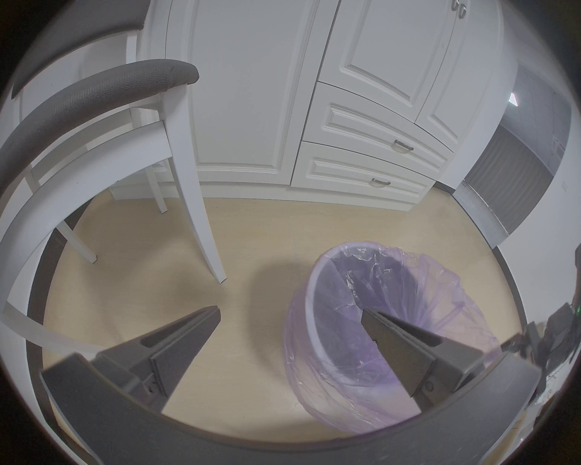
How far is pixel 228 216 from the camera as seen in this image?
547 millimetres

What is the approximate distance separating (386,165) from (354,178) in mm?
153

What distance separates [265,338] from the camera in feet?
1.087

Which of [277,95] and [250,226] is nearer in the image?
[277,95]

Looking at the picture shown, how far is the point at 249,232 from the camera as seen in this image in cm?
52.0

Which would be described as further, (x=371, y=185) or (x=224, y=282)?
(x=371, y=185)

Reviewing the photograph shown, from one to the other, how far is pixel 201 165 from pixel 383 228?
31.83 inches

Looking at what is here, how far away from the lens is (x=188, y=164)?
0.150m

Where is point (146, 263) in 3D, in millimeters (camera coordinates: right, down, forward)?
(-434, 90, 367)

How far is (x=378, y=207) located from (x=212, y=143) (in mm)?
821

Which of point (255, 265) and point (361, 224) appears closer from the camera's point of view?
point (255, 265)

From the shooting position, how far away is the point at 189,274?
0.385 m

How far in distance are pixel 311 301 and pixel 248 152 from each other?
470 mm

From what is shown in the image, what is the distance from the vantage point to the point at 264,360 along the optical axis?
0.298m

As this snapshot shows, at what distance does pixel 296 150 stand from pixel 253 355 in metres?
0.589

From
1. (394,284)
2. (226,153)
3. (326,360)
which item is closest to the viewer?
(326,360)

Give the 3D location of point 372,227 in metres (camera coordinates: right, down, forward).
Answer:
(0.379, -0.029, 0.670)

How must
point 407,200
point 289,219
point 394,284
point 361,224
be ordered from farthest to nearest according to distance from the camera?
point 407,200
point 361,224
point 289,219
point 394,284

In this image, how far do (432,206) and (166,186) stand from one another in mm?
1804

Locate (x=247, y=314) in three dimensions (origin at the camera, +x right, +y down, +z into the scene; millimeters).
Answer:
(-107, 203, 359)

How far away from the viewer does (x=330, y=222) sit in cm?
63.1

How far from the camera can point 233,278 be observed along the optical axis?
41.1 cm

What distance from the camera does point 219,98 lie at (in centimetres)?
31.3
